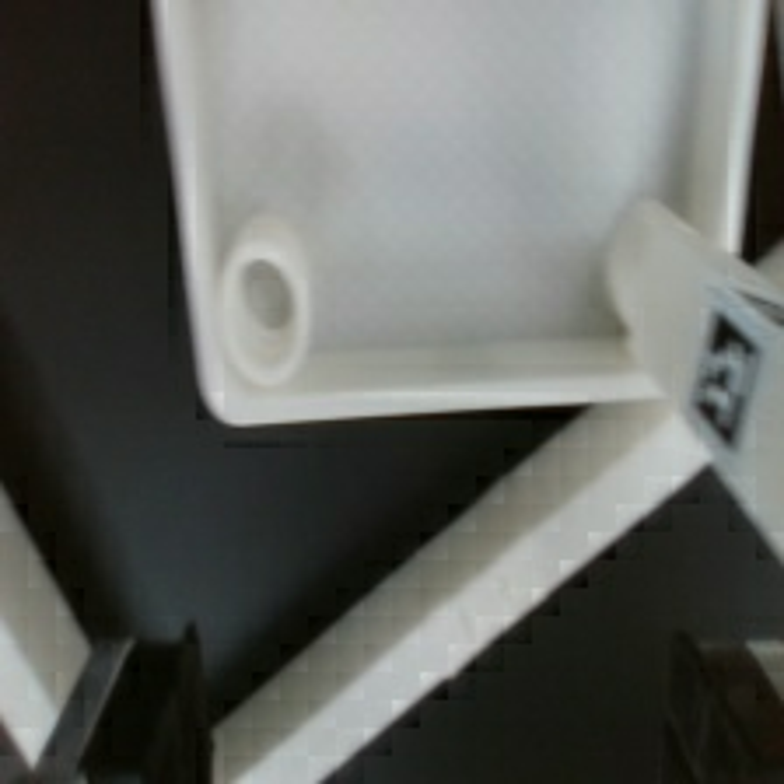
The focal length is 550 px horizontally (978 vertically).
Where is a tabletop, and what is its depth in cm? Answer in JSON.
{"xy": [369, 526], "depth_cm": 26.9}
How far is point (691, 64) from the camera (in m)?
0.23
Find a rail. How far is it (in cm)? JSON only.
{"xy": [491, 579], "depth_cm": 24.7}
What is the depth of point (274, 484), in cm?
25.9
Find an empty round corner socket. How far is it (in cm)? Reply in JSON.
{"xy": [264, 309], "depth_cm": 23.1}
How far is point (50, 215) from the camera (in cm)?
22.2
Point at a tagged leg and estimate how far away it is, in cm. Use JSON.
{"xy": [719, 334], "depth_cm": 17.6}
